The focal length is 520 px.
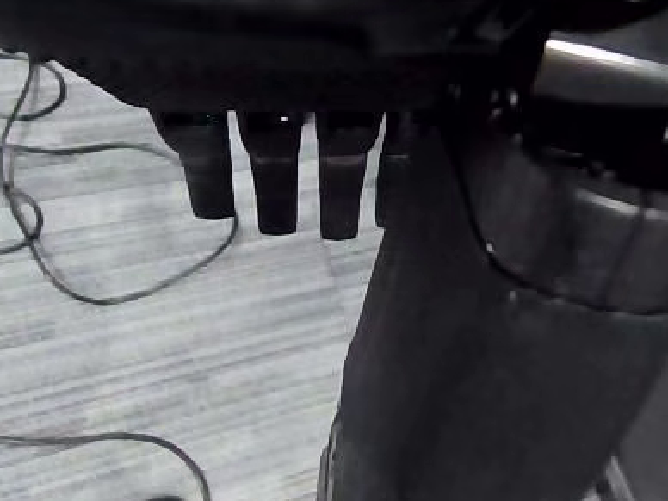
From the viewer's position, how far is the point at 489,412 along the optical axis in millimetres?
64

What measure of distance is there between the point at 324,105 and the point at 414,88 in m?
0.015

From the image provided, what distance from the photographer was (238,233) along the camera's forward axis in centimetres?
72.8

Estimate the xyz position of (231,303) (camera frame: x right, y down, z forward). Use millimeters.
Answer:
(-132, 69, 684)

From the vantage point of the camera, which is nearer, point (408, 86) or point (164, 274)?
point (408, 86)

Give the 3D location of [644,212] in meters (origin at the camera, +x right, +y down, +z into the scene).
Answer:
(0.029, -0.004, 0.048)

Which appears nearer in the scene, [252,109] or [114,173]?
[252,109]

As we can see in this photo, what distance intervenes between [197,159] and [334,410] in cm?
56.5

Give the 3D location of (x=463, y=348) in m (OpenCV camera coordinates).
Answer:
(0.016, 0.012, 0.062)

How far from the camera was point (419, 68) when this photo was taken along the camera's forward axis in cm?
6.2

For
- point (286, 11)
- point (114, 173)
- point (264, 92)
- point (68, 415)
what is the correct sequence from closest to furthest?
point (286, 11) < point (264, 92) < point (68, 415) < point (114, 173)

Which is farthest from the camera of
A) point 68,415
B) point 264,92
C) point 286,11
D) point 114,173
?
point 114,173

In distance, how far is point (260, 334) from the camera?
2.205 feet

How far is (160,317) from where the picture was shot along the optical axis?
2.179 feet

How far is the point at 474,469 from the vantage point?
0.069 meters

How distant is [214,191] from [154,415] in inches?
21.31

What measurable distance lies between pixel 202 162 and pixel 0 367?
61.7 cm

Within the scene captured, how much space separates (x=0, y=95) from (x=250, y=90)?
849 millimetres

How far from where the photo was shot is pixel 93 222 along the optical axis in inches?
27.74

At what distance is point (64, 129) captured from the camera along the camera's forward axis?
2.480 ft

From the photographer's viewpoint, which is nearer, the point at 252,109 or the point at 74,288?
the point at 252,109

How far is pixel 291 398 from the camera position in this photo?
64.5 centimetres

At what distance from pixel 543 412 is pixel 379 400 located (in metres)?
0.023
